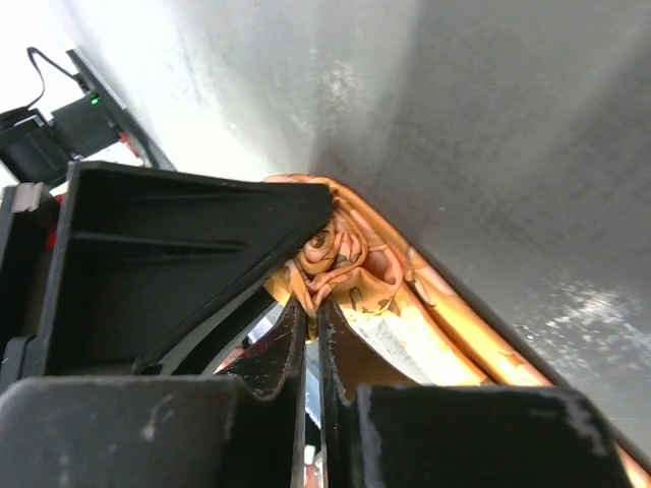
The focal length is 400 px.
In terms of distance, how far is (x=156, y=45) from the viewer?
217 millimetres

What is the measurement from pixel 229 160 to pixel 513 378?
0.185 m

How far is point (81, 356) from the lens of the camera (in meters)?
0.104

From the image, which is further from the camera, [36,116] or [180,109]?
[36,116]

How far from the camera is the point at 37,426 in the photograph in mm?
31

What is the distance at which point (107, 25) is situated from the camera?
28.0cm

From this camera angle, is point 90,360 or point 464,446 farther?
point 90,360

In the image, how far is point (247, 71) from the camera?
14.6 centimetres

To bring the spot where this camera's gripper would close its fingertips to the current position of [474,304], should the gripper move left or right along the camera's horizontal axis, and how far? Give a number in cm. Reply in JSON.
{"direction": "right", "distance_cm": 4.8}

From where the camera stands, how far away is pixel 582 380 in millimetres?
98

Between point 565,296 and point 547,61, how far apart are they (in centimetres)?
5.1

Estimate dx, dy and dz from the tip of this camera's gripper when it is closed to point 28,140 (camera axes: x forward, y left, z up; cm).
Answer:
(28.1, 32.0, 13.6)

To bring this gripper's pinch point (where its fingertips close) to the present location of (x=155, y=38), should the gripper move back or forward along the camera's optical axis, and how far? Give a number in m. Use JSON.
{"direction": "forward", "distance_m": 0.061}

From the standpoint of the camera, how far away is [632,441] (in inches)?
3.84

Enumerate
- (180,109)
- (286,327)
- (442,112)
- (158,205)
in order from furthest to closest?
(180,109)
(158,205)
(286,327)
(442,112)

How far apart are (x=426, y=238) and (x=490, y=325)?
32 mm

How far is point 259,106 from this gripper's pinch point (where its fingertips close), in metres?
0.079

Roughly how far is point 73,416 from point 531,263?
8.9cm

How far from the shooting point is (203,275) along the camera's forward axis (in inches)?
4.72

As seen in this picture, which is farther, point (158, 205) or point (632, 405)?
point (158, 205)

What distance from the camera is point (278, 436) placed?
2.01 inches

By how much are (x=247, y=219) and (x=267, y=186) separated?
0.042 feet

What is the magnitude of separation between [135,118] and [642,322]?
0.459 meters

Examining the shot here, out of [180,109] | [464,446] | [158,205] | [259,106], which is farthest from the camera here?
[180,109]

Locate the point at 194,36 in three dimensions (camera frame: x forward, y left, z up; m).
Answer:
(0.167, 0.055, 0.089)

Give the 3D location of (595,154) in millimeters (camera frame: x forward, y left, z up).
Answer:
(64, -44, 15)

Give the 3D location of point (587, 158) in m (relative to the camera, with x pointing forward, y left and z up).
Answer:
(0.065, -0.043, 0.015)
